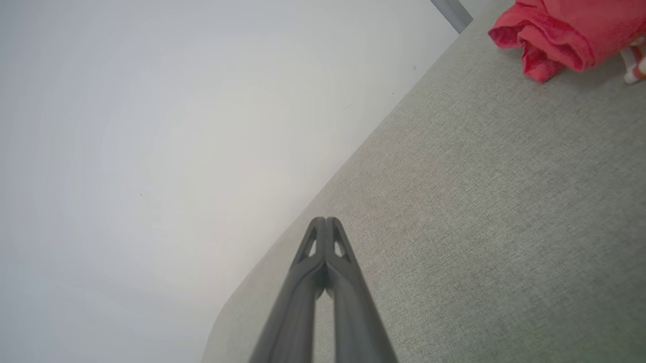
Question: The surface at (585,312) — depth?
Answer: Roughly 11 centimeters.

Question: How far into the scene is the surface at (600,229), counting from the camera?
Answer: Roughly 12 centimeters.

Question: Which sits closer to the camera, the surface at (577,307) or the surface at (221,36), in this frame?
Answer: The surface at (577,307).

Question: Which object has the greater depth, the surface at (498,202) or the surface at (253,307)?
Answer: The surface at (253,307).

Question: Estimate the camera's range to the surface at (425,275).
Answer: Roughly 19 centimeters.

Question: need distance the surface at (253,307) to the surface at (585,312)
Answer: Roughly 44 centimeters.

